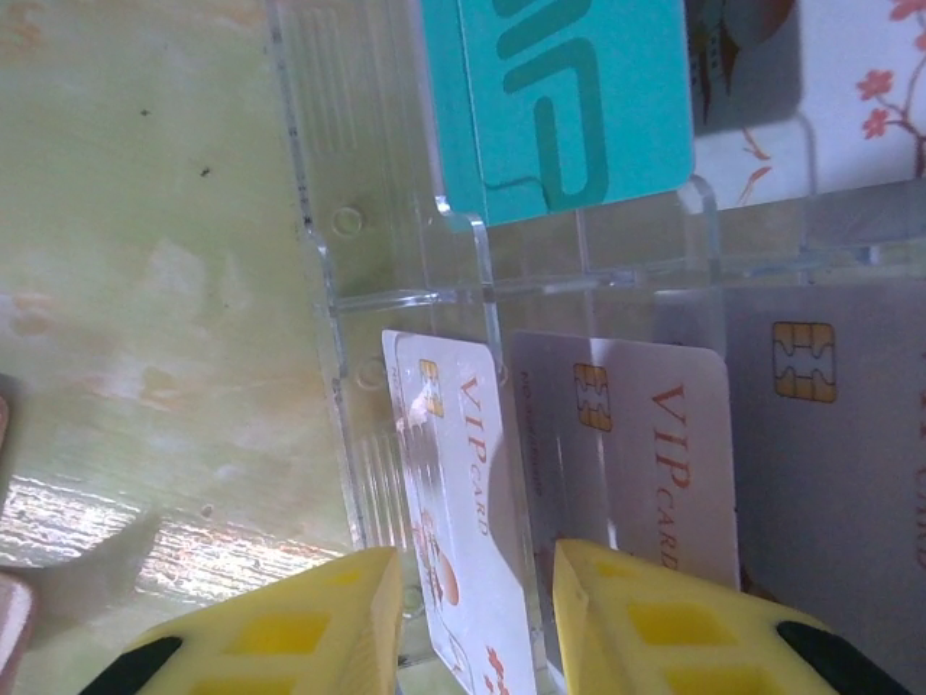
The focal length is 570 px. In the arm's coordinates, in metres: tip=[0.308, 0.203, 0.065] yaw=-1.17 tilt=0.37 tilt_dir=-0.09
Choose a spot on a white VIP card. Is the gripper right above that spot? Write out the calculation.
White VIP card: pixel (828, 361)
Going straight down, the gripper lands at: (463, 533)
Offset right in the image ≈ 0.045 m
Offset up in the image ≈ 0.035 m
Image right, in the arm's axes = (cos(yaw), sin(yaw)) = (cos(-1.17), sin(-1.17)) = (0.390, -0.921)
Image up, in the arm's axes = (-sin(yaw), cos(yaw)) = (0.921, 0.390)
Move = offset right × image right + offset up × image up = 0.045 × (0.390, -0.921) + 0.035 × (0.921, 0.390) = (0.050, -0.028) m
Goal = tip + move = (0.308, 0.203) + (0.050, -0.028) = (0.358, 0.175) m
Distance to move = √(0.050² + (-0.028)²) = 0.057 m
Lined up (within 0.02 m)? 0.057 ≥ 0.02, so no
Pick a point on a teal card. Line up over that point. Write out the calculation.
Teal card: pixel (565, 102)
Going straight down, the gripper lands at: (463, 533)
Offset right in the image ≈ 0.015 m
Offset up in the image ≈ 0.073 m
Image right, in the arm's axes = (cos(yaw), sin(yaw)) = (cos(-1.17), sin(-1.17)) = (0.390, -0.921)
Image up, in the arm's axes = (-sin(yaw), cos(yaw)) = (0.921, 0.390)
Move = offset right × image right + offset up × image up = 0.015 × (0.390, -0.921) + 0.073 × (0.921, 0.390) = (0.073, 0.015) m
Goal = tip + move = (0.308, 0.203) + (0.073, 0.015) = (0.381, 0.218) m
Distance to move = √(0.073² + 0.015²) = 0.075 m
Lined up before the move (within 0.02 m)? 0.075 ≥ 0.02, so no
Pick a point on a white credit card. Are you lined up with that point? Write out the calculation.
White credit card: pixel (442, 380)
Going straight down, the gripper lands at: (463, 533)
Offset right in the image ≈ -0.002 m
Offset up in the image ≈ 0.028 m
Image right, in the arm's axes = (cos(yaw), sin(yaw)) = (cos(-1.17), sin(-1.17)) = (0.390, -0.921)
Image up, in the arm's axes = (-sin(yaw), cos(yaw)) = (0.921, 0.390)
Move = offset right × image right + offset up × image up = -0.002 × (0.390, -0.921) + 0.028 × (0.921, 0.390) = (0.025, 0.013) m
Goal = tip + move = (0.308, 0.203) + (0.025, 0.013) = (0.333, 0.216) m
Distance to move = √(0.025² + 0.013²) = 0.028 m
Lined up (within 0.02 m)? 0.028 ≥ 0.02, so no
